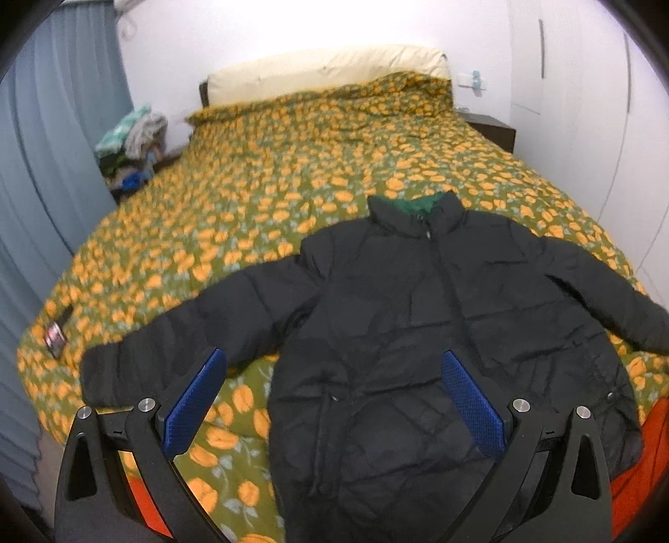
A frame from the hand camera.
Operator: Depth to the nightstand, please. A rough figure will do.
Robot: Around 1246 millimetres.
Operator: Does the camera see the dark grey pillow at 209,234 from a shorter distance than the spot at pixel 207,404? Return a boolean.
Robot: Not in the image.
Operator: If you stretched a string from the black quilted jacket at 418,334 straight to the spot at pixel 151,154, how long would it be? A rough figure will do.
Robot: Around 2274 millimetres.
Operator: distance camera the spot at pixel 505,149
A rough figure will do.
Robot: Around 1313 millimetres.
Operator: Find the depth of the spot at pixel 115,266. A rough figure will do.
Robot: Around 572 millimetres.
